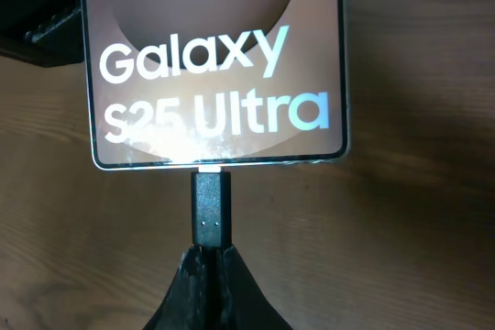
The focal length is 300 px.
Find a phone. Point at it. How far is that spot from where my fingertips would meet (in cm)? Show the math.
Where the fingertips would meet: pixel (202, 272), depth ~ 9.5 cm
Phone: pixel (217, 72), depth ~ 8.3 cm
Forward = object depth - fingertip depth = 8.3 - 9.5 = -1.2 cm
Right of the fingertips ~ 0.4 cm
Down from the fingertips ~ -6.0 cm
Total distance = sqrt(forward**2 + right**2 + down**2) = sqrt((-1.2)**2 + 0.4**2 + (-6.0)**2) = 6.1 cm
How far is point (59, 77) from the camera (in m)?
0.531
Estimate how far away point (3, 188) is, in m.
0.463
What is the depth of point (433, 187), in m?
0.276
